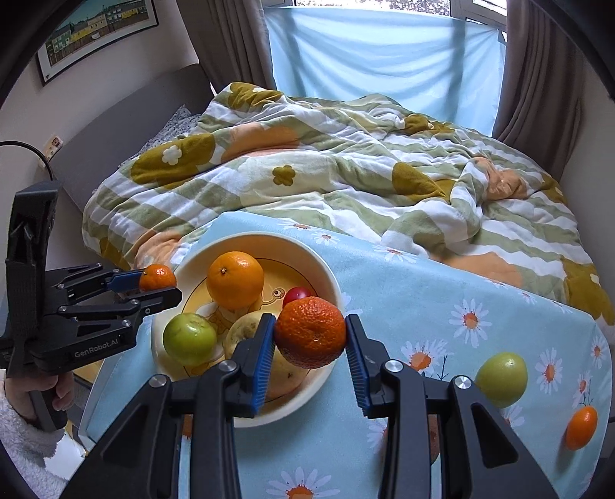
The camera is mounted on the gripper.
Operator: What is the depth value of point [254, 357]?
A: 4.7cm
B: 8.6cm
Robot: B
Operator: Compute the depth of point [449, 341] in camera coordinates.
A: 19.9cm
B: 35.6cm
Robot: A
Operator: I want to know how far point [300, 142] is from the camera.
A: 31.9cm
B: 48.4cm
C: 21.0cm
D: 73.6cm
Robot: D
Operator: Depth-wise, point [371, 432] or point [494, 299]: which comes first?
A: point [494, 299]
B: point [371, 432]
Robot: B
Operator: Let me know the depth of point [134, 275].
A: 9.6cm
B: 18.0cm
Robot: B
Operator: What's the depth to point [199, 143]?
A: 8.8cm
B: 34.1cm
C: 17.3cm
D: 67.3cm
Robot: D
